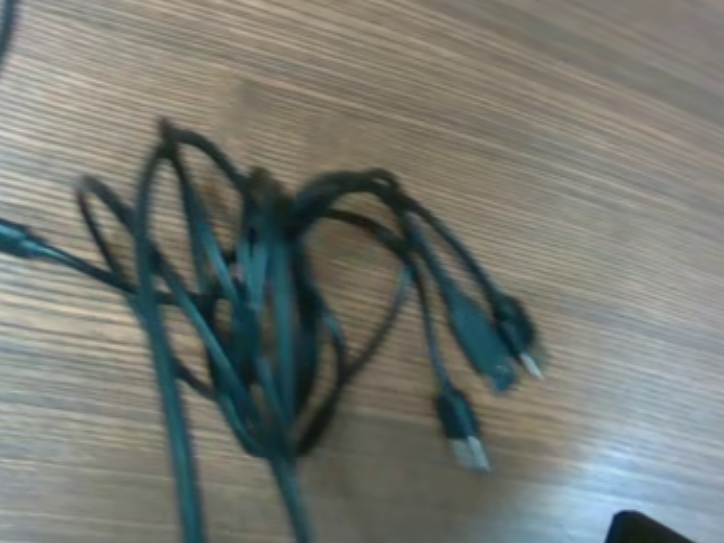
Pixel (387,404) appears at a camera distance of 241 millimeters.
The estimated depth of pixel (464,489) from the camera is 252 millimeters.
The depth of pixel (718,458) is 305 millimeters.
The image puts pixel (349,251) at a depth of 239 millimeters.
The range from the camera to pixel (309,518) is 226 millimeters.
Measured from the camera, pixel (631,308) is 290 millimeters away.
